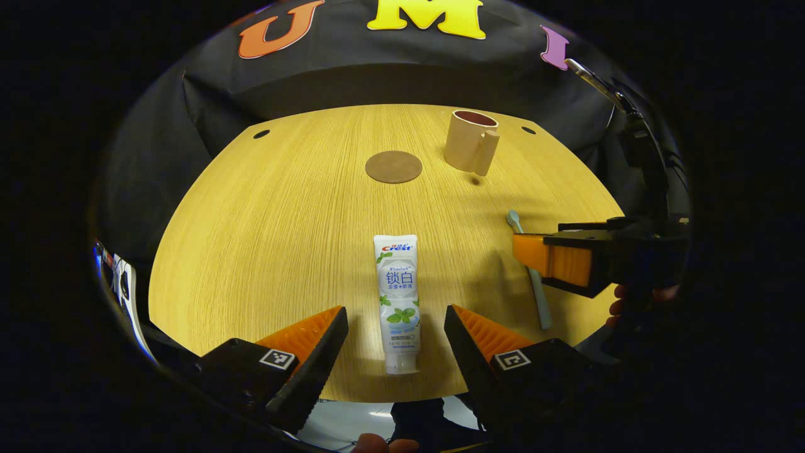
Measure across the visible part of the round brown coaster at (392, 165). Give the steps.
Actual span ≈ 8.7 cm
Edge pixels: (365, 167), (422, 167)
Apparent span = 422 - 365 = 57 px
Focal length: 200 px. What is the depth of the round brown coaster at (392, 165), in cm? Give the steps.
Distance = focal length * actual span / apparent span = 200 * 8.7 / 57 = 30.5 cm
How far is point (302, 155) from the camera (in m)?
0.308
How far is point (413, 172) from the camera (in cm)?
28.5
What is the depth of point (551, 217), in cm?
25.4
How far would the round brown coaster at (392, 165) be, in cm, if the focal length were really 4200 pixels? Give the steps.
Distance = focal length * actual span / apparent span = 4200 * 8.7 / 57 = 641.1 cm
